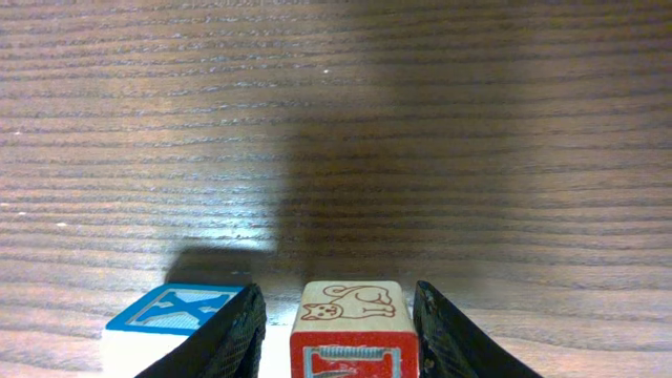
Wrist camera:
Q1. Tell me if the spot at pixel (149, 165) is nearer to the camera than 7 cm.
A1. No

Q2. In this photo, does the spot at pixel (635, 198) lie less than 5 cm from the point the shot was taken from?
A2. No

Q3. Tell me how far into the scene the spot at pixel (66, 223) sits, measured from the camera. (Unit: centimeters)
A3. 11 cm

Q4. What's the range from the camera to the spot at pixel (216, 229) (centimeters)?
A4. 11 cm

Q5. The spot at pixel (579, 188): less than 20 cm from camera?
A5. Yes

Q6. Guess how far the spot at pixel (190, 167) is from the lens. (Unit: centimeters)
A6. 11 cm

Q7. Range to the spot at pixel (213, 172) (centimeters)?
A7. 11 cm

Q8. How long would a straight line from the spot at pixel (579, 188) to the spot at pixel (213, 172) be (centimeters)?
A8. 11 cm

